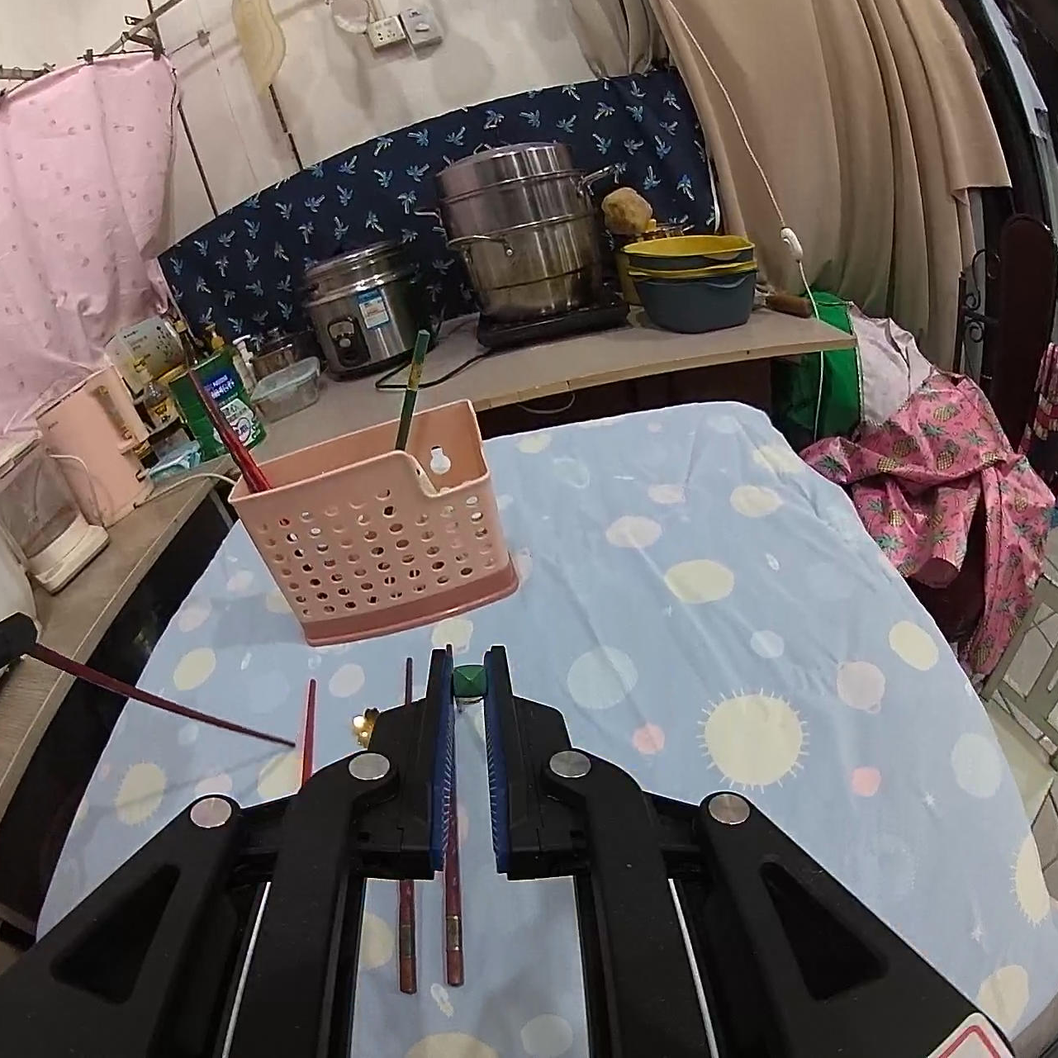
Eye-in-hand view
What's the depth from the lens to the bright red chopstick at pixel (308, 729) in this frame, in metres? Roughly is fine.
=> about 0.34 meters
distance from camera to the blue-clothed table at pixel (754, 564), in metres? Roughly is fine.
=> about 0.35 meters
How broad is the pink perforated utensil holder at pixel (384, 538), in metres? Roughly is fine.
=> about 0.18 meters
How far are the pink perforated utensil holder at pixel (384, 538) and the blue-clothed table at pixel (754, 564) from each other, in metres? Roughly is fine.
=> about 0.28 meters
